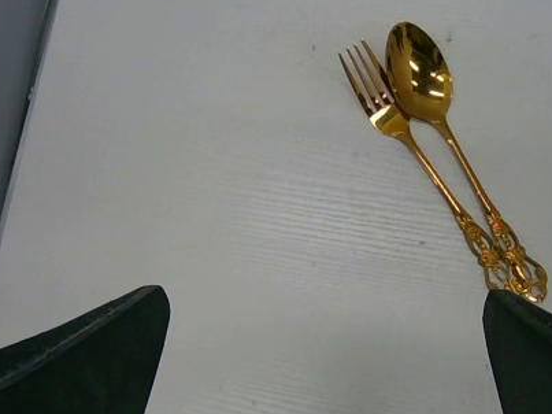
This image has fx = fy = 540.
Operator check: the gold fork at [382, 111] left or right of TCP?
Right, as far as I can tell.
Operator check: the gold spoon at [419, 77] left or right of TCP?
Right, as far as I can tell.
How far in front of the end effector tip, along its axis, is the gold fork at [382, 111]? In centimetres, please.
About 21.9 centimetres along the axis.
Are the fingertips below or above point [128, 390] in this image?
The fingertips appear above point [128, 390] in the image.
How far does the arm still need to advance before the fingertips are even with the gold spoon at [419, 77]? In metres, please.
Still 0.220 metres.
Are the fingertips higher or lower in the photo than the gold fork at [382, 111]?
The fingertips are lower in the photo.
